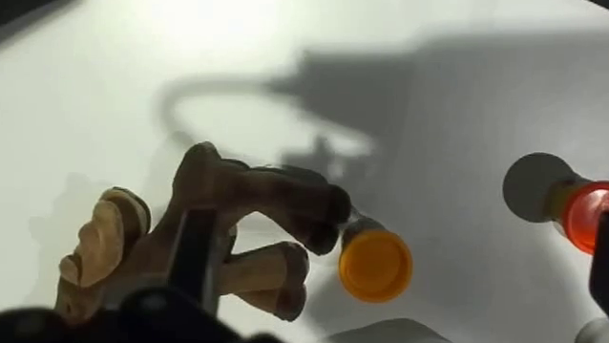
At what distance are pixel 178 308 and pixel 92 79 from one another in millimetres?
420

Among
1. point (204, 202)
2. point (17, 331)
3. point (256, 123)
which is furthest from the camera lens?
point (256, 123)

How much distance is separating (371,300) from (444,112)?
0.147m

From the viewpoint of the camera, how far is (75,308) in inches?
18.42

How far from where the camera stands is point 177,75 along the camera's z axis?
0.504 metres

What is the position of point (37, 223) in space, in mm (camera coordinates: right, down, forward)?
(-202, 39, 524)

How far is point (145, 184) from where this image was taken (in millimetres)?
521

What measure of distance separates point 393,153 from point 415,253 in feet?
0.262

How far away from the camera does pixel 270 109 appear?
0.512 metres

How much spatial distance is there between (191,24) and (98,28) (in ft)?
0.219

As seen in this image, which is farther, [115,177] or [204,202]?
[115,177]

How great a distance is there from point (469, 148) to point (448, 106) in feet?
0.116

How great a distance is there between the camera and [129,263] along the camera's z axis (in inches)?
18.40

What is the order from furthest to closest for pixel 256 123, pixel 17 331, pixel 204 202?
pixel 256 123, pixel 204 202, pixel 17 331

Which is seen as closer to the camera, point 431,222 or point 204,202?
point 204,202

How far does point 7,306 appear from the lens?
0.539 meters

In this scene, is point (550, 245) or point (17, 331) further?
point (550, 245)

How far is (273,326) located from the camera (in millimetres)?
549

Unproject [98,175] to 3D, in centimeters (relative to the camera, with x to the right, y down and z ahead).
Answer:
(-15.4, 0.3, 51.8)

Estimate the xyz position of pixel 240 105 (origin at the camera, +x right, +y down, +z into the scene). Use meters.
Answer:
(-0.048, -0.049, 0.511)

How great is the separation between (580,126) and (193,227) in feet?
1.441

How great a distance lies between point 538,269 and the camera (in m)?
0.544

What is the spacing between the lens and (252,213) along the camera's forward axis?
528mm
